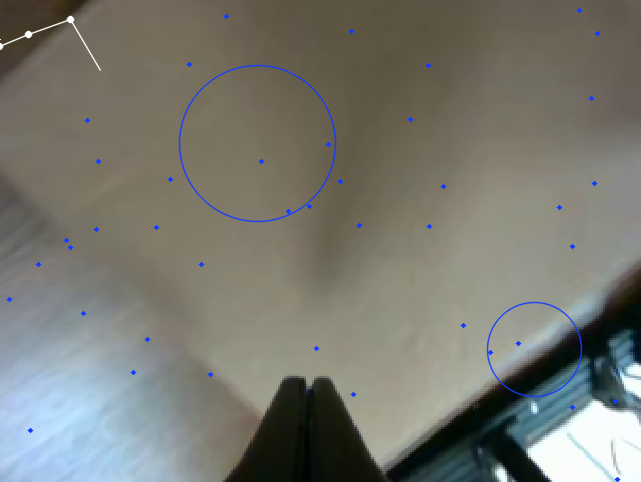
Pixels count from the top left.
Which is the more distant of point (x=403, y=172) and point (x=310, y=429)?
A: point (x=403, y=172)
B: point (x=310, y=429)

A

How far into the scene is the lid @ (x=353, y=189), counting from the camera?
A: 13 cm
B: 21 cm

B

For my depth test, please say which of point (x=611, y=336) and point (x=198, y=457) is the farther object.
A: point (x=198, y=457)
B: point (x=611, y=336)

B

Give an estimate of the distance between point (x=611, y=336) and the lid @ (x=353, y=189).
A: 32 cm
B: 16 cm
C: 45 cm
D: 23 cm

A

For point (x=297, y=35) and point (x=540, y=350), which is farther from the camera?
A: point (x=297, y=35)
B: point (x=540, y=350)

B

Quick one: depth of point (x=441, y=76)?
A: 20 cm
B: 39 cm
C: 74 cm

A

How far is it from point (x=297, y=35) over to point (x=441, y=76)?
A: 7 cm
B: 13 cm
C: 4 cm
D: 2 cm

A

